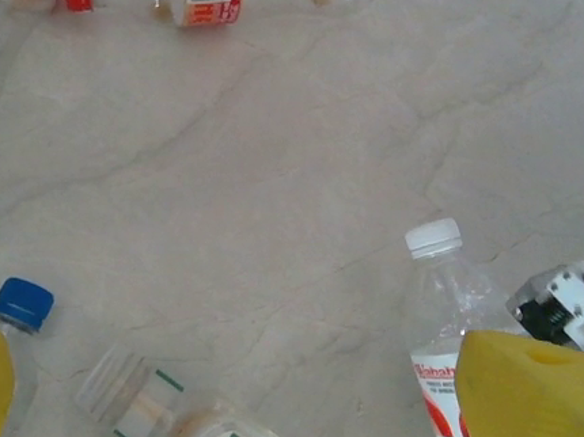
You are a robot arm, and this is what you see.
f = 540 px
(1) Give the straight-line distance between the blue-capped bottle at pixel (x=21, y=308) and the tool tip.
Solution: 23.6 centimeters
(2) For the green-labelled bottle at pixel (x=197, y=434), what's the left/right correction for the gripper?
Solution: Left: 1.8 centimeters
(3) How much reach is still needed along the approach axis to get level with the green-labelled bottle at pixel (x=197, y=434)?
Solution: 12.4 centimeters
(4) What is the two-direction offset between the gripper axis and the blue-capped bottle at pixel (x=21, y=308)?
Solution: Left: 11.6 centimeters / down: 13.1 centimeters
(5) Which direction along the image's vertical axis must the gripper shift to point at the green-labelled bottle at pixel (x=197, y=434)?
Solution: Down
